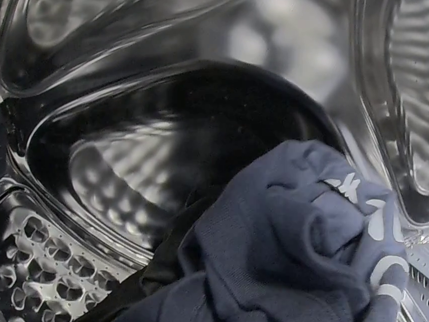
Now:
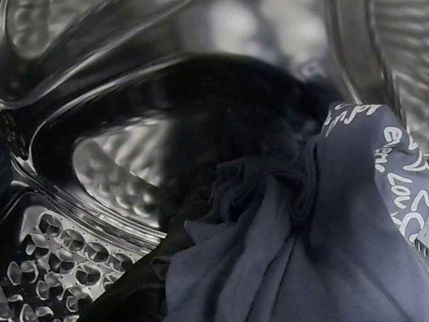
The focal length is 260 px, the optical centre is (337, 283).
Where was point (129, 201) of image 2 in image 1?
[122, 217]
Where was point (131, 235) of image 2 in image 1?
[120, 253]
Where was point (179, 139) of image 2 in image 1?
[185, 158]
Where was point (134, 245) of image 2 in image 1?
[122, 264]
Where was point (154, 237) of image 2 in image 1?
[143, 258]
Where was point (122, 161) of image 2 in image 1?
[122, 173]
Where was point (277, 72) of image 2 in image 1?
[293, 96]
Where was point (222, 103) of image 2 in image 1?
[233, 123]
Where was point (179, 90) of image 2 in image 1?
[191, 104]
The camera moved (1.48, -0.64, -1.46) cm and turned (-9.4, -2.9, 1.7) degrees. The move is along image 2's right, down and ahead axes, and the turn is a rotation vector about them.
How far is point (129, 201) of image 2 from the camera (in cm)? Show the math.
Same point in image 1: (122, 217)
Lens distortion: too large to triangulate
Depth: about 20.8 cm
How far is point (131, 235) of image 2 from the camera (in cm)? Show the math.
Same point in image 1: (120, 253)
Lens distortion: too large to triangulate
Depth: about 22.1 cm
